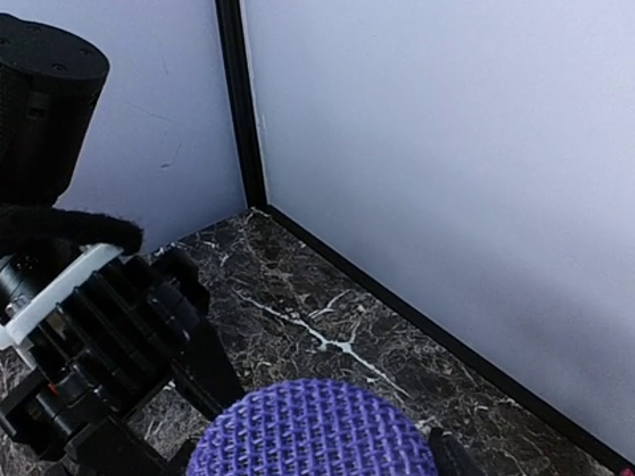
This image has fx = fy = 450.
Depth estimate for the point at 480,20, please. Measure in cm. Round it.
34 cm
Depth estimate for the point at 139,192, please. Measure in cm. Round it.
71 cm
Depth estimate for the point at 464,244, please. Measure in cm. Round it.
47 cm
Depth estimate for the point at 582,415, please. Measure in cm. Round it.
41 cm
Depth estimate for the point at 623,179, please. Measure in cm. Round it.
30 cm
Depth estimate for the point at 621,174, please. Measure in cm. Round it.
30 cm
